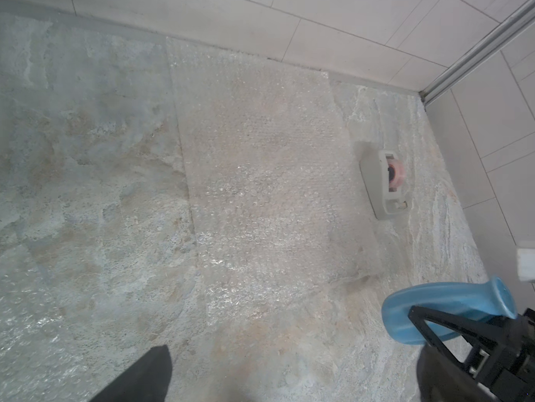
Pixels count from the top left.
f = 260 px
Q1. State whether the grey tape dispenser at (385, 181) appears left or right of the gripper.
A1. Right!

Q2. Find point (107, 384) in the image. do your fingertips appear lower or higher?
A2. In the image, the fingertips appear higher than point (107, 384).

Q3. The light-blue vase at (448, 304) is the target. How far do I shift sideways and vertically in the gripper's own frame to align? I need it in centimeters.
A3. Aligning the claw with the light-blue vase at (448, 304) in the gripper frame takes 16.1cm to the right and 12.8cm down.

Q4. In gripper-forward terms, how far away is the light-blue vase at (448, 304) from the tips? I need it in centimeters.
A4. 13.7cm or so.

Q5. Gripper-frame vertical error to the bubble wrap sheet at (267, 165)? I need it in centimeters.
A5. In the gripper's own frame, the vertical correction needed to align with the bubble wrap sheet at (267, 165) is 4.7cm down.

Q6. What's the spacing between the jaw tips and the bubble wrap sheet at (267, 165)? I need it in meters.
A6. Estimated at 0.326m.

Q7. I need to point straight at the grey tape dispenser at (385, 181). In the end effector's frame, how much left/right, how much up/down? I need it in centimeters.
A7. It's 15.5cm to the right and 8.9cm down in the gripper's frame.

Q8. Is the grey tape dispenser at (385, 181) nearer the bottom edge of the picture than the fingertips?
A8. No.

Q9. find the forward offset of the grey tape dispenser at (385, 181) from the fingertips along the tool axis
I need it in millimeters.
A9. The grey tape dispenser at (385, 181) is 362mm ahead.

